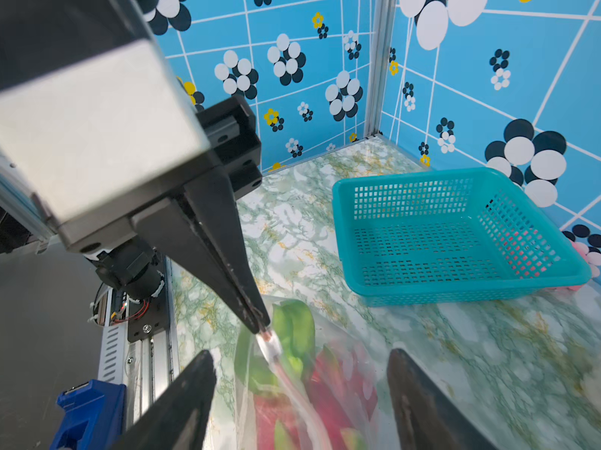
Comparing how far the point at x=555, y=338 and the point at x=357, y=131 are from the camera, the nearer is the point at x=555, y=338.
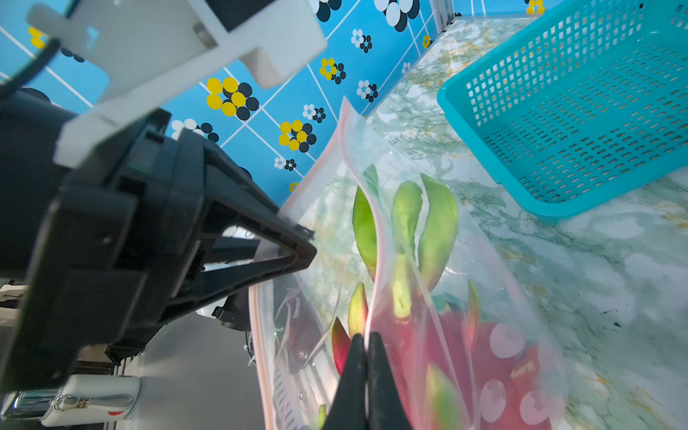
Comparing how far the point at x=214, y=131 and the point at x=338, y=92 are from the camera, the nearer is the point at x=214, y=131.
